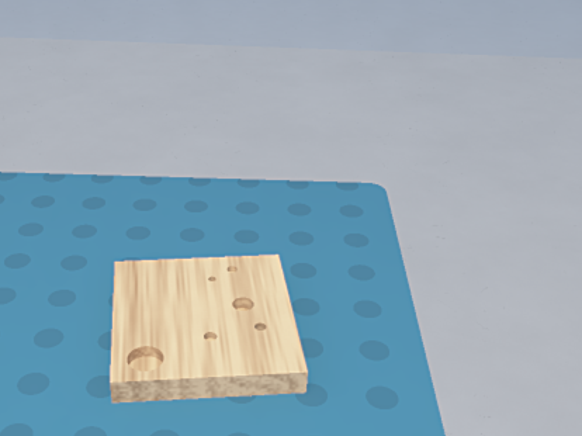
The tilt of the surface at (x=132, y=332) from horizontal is 0°.
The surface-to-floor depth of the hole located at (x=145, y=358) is 0.007 meters.
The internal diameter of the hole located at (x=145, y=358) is 0.019 meters.
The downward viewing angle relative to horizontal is 32°.
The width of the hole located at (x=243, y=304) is 0.012 meters.
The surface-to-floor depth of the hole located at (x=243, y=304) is 0.008 meters.
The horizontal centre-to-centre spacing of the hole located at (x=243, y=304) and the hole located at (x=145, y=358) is 0.069 meters.
